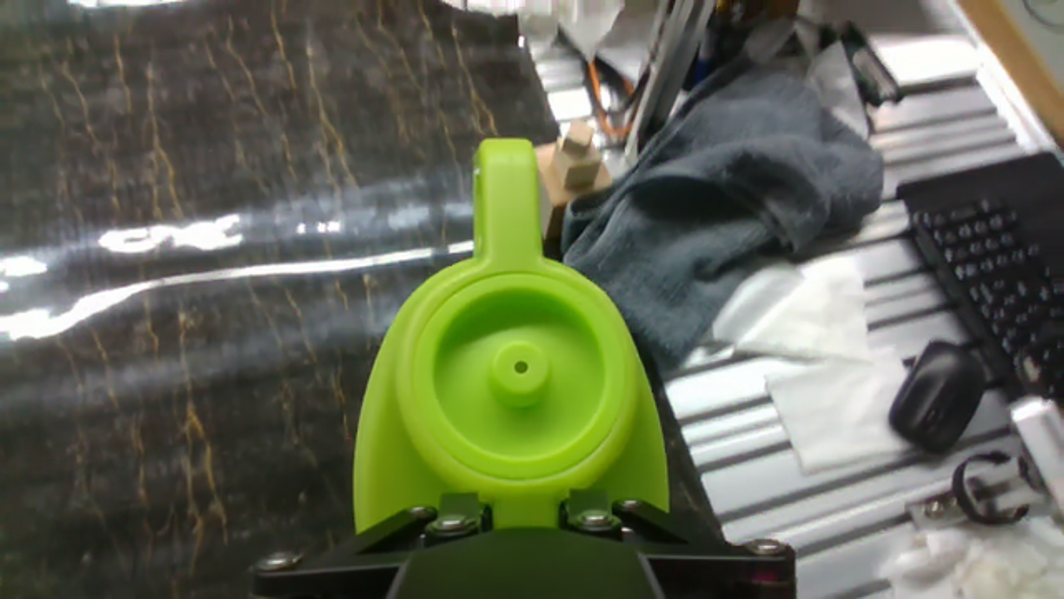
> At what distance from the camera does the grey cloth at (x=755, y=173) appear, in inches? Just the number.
25.5
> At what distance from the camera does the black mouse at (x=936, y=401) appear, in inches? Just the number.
24.6
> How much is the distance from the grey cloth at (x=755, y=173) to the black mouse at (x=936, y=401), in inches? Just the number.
9.5
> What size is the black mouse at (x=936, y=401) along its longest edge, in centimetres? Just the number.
9.4
